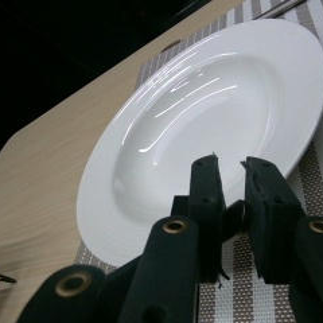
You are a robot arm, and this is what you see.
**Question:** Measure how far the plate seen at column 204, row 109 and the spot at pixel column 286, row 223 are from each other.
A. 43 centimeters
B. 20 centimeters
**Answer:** B.

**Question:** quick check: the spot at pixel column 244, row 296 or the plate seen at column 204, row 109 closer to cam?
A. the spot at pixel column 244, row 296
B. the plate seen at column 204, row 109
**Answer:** A.

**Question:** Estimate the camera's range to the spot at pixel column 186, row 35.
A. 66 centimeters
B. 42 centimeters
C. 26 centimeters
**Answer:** B.

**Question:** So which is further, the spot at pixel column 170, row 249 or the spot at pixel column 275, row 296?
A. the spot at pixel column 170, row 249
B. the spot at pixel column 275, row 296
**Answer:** B.

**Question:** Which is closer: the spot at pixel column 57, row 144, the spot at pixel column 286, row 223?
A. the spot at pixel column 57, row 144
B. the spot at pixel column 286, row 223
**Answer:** B.

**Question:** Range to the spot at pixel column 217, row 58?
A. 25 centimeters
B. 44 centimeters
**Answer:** A.

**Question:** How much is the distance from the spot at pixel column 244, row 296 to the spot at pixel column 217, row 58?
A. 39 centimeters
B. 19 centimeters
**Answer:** B.

